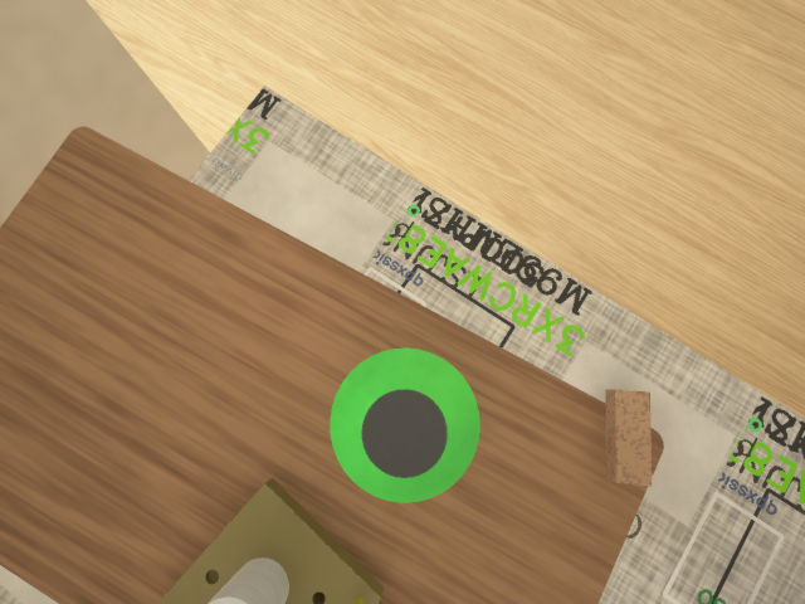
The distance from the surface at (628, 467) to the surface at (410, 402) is 0.218 metres.
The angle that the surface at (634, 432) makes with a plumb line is 90 deg.
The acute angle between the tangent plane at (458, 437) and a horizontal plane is 58 deg.
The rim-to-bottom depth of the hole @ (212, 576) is 0.005 metres.
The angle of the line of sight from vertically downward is 11 deg.
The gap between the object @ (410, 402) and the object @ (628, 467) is 0.107 metres.
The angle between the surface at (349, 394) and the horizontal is 58 deg.
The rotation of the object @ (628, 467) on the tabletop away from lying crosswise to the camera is 86 deg.
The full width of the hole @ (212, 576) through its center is 0.009 metres.
